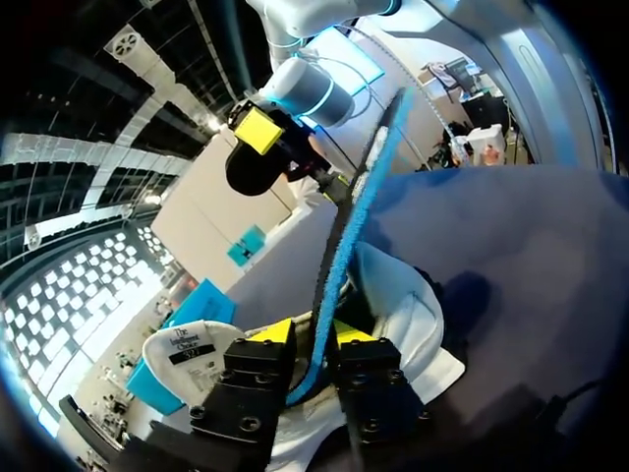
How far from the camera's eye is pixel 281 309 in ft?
1.334

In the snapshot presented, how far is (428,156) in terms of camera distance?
6.937ft

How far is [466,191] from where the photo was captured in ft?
0.831

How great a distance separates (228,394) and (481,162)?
2.133 meters

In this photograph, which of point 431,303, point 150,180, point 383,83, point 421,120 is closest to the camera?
point 431,303

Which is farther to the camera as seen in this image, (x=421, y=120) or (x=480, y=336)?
(x=421, y=120)

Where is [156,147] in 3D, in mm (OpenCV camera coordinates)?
(-4148, -2493, 3943)

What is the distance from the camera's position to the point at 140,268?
4651mm

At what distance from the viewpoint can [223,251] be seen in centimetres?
226.8

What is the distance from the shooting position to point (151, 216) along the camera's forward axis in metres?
5.430

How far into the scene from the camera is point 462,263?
0.180 meters

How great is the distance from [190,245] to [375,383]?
8.655 feet

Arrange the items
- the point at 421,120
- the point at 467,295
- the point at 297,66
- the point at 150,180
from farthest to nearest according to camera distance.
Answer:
the point at 150,180 > the point at 421,120 > the point at 297,66 > the point at 467,295

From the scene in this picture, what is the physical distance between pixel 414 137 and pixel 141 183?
6998 mm

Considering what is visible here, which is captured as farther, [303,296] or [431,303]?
[303,296]

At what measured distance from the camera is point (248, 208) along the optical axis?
212.4cm

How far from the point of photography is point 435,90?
69.91 inches

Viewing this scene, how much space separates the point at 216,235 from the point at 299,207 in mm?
1109

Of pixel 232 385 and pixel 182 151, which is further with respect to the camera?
pixel 182 151

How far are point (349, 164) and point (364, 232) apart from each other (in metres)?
1.774

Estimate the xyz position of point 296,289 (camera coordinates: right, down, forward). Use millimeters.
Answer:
(-35, 103, 431)

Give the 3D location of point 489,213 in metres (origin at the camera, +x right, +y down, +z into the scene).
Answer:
(0.220, -0.034, 0.187)

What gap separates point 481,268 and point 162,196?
7.477 metres
